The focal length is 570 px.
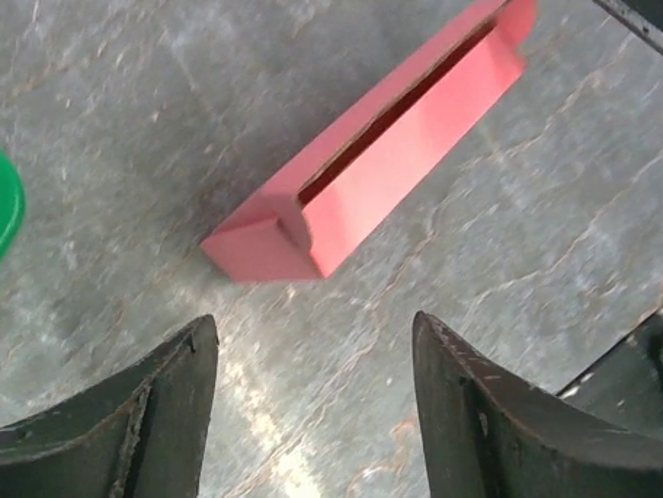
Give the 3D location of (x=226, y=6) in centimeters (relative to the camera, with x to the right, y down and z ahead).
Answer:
(-4.8, -11.1, 26.0)

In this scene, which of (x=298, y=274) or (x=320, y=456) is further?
(x=320, y=456)

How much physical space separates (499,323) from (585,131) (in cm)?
14.2

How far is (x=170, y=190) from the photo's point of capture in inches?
9.45

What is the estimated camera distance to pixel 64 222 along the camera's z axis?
220 mm

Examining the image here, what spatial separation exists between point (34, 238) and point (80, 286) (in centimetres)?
2.5

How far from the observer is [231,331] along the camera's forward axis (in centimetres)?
24.5

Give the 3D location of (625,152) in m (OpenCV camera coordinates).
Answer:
(0.194, -0.064, 0.379)

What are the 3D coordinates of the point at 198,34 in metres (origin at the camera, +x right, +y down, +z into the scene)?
(-0.059, -0.095, 0.253)

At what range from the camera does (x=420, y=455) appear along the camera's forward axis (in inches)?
11.09

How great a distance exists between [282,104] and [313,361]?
12.1 cm

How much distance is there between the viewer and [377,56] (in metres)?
0.296

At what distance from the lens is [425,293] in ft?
0.962

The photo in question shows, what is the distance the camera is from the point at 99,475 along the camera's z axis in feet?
0.238

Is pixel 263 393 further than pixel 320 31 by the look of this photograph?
No

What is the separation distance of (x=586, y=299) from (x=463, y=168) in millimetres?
116

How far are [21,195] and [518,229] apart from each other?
0.844 ft

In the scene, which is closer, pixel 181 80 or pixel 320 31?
pixel 181 80

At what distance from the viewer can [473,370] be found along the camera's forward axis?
9.9 centimetres

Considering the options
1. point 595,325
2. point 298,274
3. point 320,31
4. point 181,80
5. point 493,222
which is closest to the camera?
point 298,274

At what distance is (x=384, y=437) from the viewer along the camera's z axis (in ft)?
0.898

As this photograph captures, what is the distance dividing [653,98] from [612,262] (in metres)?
0.128

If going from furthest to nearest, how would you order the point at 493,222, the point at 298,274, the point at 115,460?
1. the point at 493,222
2. the point at 298,274
3. the point at 115,460
